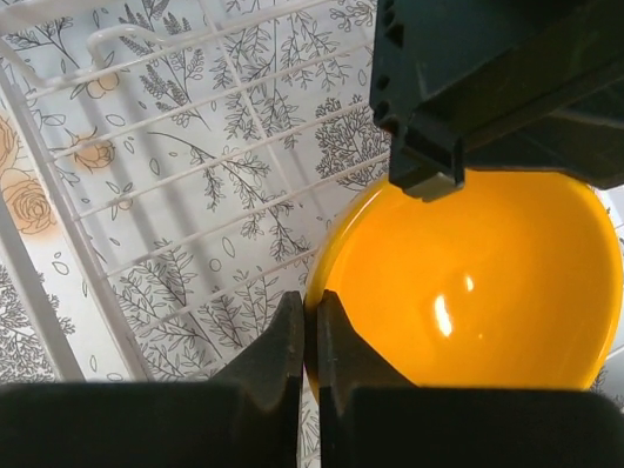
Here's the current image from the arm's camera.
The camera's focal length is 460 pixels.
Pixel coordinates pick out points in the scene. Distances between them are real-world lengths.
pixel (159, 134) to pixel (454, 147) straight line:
20 centimeters
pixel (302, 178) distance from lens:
25 centimeters
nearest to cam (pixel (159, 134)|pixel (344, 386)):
pixel (344, 386)
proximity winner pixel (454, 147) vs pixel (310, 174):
pixel (454, 147)
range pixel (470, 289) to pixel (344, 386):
12 centimeters
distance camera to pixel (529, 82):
6 centimeters
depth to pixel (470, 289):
18 centimeters
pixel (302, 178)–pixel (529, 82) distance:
19 centimeters
